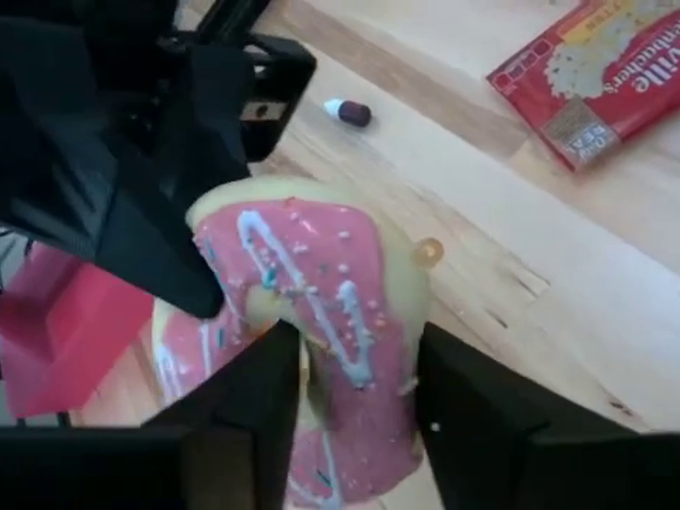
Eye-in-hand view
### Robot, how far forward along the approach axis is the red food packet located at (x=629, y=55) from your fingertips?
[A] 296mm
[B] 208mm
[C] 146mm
[B] 208mm

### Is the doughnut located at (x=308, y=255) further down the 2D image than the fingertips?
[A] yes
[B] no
[B] no

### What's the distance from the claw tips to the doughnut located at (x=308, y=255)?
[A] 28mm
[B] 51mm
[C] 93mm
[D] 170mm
[A] 28mm

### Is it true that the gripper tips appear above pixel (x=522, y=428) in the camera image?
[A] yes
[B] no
[A] yes

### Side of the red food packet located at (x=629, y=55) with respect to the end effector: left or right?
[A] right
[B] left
[A] right

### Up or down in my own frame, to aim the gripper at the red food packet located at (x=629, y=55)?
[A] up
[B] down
[A] up

